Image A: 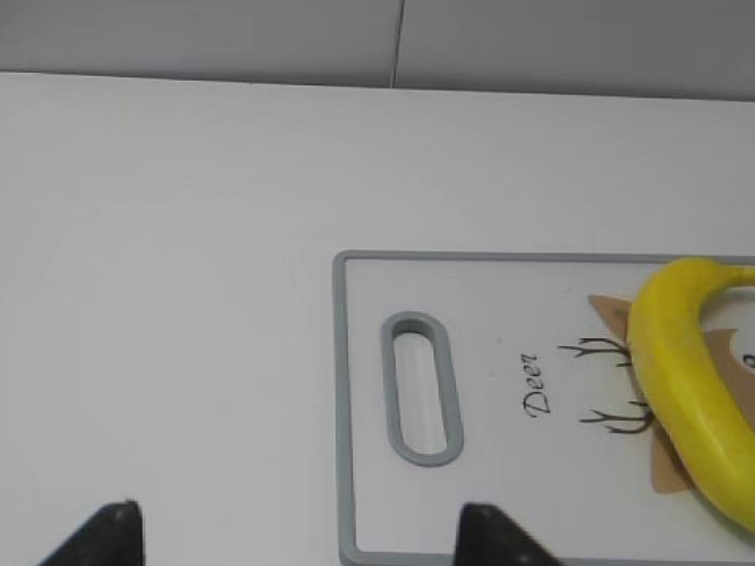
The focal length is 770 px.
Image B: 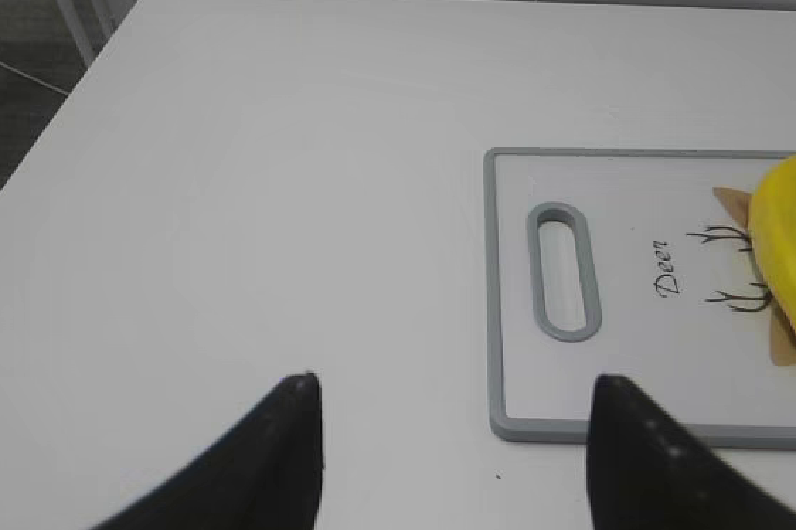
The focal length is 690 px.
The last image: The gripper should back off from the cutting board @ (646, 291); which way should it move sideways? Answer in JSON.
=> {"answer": "left"}
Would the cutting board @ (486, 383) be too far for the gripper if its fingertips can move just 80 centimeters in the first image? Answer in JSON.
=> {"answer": false}
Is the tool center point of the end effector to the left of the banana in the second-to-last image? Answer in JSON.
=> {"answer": true}
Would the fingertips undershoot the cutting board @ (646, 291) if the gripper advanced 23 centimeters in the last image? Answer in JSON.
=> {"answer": true}
